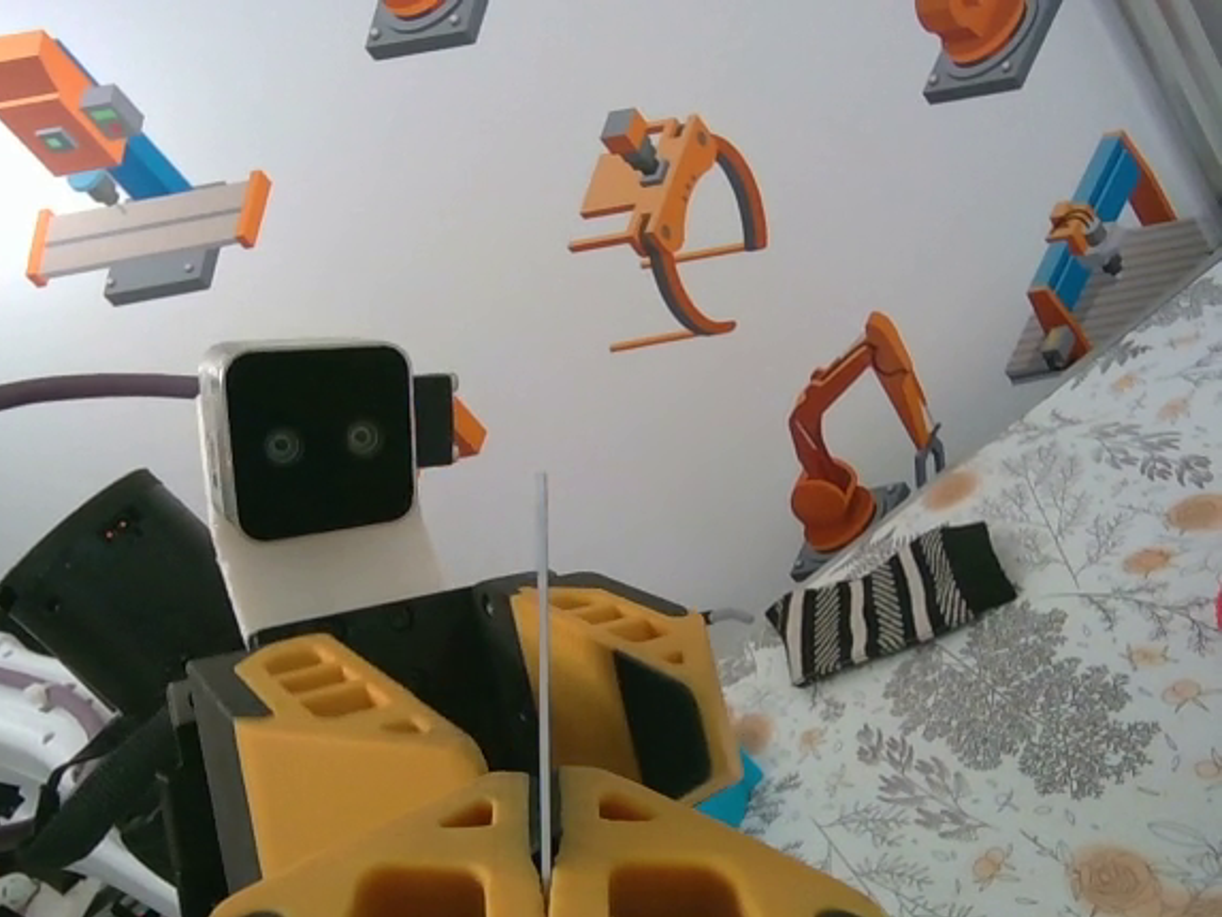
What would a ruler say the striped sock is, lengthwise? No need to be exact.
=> 14 cm
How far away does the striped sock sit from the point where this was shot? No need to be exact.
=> 52 cm
